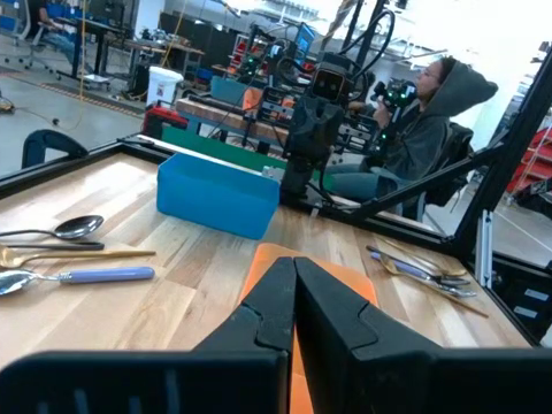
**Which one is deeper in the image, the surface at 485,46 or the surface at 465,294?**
The surface at 485,46.

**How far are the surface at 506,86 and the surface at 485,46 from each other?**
1.7 feet.

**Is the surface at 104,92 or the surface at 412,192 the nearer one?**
The surface at 412,192.

